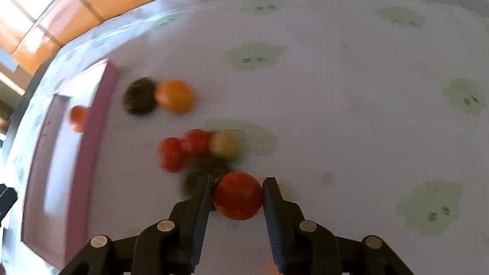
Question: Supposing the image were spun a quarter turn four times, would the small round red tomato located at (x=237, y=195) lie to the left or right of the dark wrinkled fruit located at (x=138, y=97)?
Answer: right

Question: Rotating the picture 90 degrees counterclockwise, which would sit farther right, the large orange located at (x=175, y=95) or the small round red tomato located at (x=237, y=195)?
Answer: the small round red tomato

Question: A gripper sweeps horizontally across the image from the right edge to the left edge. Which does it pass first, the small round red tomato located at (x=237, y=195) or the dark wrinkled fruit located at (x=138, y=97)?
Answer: the small round red tomato

